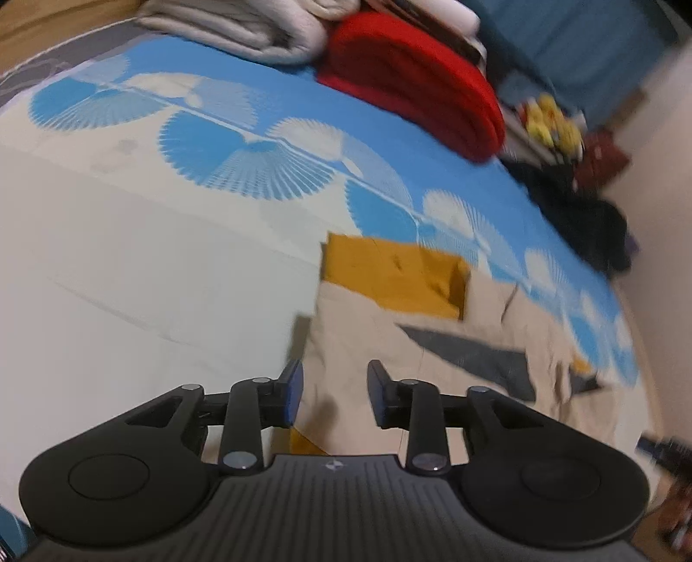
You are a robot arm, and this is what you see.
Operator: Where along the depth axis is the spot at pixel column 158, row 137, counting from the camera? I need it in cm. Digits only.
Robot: 37.0
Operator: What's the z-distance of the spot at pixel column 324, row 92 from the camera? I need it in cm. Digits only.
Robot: 70.0
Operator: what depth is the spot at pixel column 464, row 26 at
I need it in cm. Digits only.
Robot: 62.5
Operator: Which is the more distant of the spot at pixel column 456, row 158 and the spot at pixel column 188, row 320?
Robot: spot at pixel column 456, row 158
